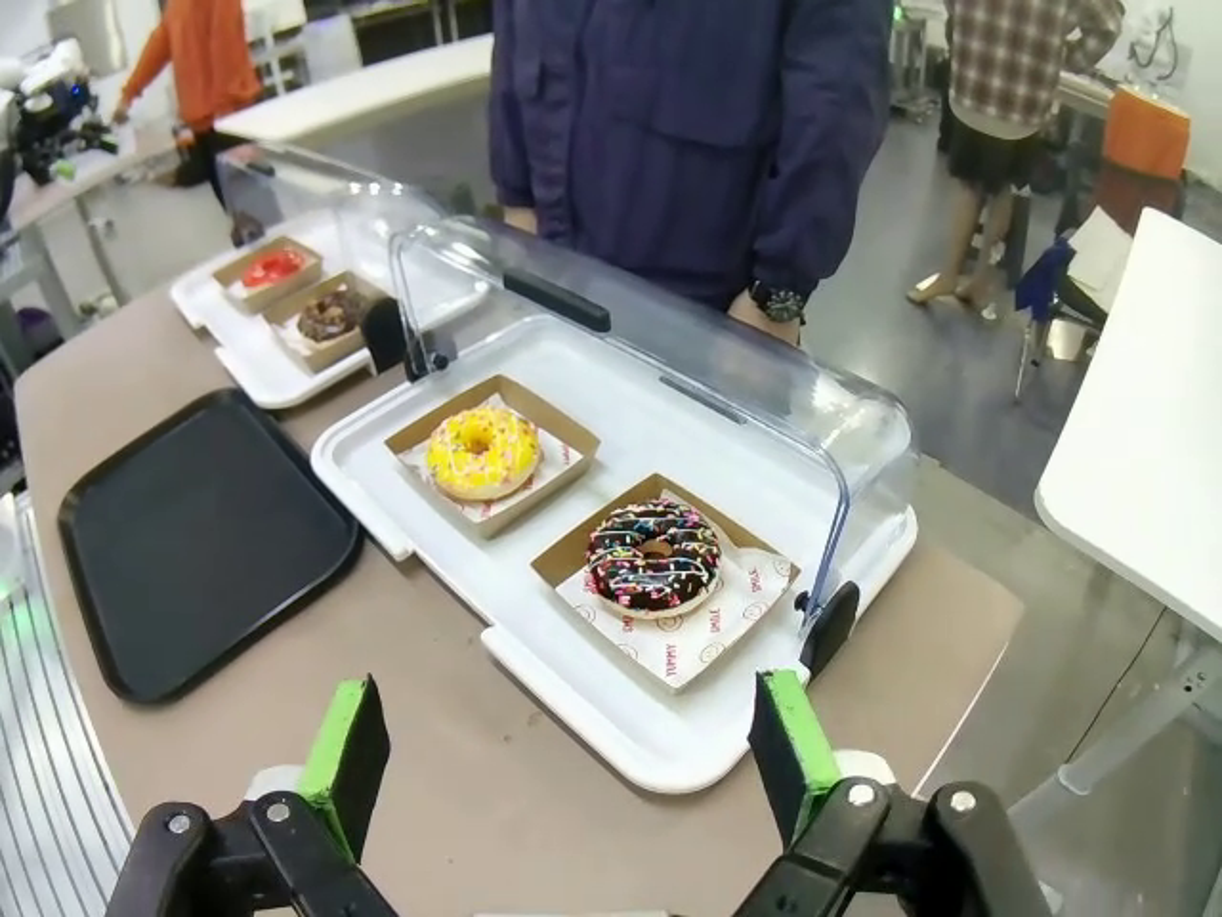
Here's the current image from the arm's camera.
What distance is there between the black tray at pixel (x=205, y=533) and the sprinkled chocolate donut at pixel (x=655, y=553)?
The distance of the black tray at pixel (x=205, y=533) from the sprinkled chocolate donut at pixel (x=655, y=553) is about 40.7 centimeters.

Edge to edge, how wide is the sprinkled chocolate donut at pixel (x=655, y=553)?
From the image, the width of the sprinkled chocolate donut at pixel (x=655, y=553) is estimated at 9.2 centimeters.

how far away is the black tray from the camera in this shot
The image puts the black tray at a depth of 55.2 centimeters.

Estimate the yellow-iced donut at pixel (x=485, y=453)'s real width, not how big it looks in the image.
Width-wise, the yellow-iced donut at pixel (x=485, y=453) comes in at 9.6 centimeters.

